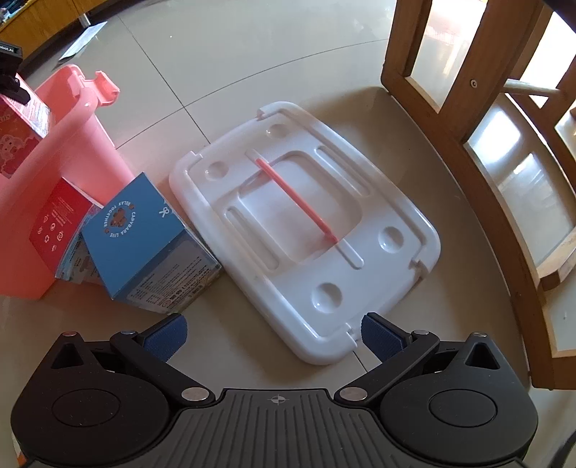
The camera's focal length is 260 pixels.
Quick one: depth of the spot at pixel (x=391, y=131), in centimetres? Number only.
30.8

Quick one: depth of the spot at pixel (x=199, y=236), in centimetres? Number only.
27.6

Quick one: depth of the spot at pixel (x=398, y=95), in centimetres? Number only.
31.1

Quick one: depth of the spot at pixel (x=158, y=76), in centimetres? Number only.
39.2

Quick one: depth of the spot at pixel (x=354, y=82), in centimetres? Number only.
34.5

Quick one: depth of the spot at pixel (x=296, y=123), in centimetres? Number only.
29.8

